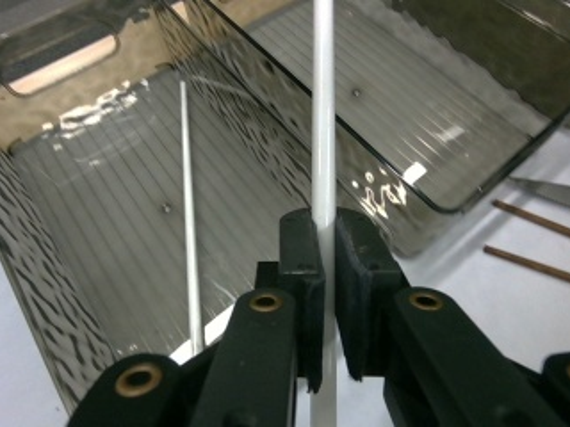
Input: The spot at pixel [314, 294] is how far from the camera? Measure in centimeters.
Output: 7.3 cm
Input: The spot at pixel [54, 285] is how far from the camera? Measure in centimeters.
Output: 21.7 cm
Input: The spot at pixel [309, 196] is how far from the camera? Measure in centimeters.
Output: 24.4 cm
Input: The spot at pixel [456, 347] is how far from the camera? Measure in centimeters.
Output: 5.6 cm
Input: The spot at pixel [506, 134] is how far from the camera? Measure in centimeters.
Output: 29.6 cm
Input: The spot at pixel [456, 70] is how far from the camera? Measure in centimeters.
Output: 32.0 cm
